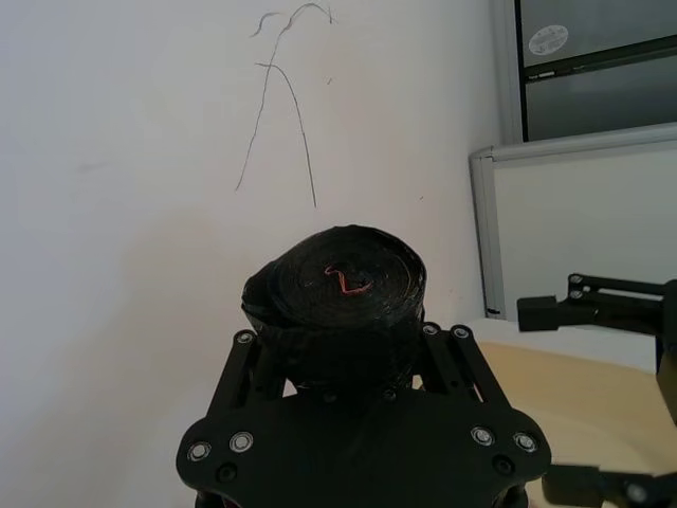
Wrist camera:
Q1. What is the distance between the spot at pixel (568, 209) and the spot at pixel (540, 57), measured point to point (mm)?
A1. 355

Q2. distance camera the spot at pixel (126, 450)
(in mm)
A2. 195

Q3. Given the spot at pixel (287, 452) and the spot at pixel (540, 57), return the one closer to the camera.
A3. spot at pixel (287, 452)

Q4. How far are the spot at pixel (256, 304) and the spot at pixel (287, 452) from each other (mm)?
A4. 43

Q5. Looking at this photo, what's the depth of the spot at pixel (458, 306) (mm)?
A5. 559

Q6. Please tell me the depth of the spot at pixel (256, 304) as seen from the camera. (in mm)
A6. 126

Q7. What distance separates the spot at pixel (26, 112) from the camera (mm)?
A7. 155

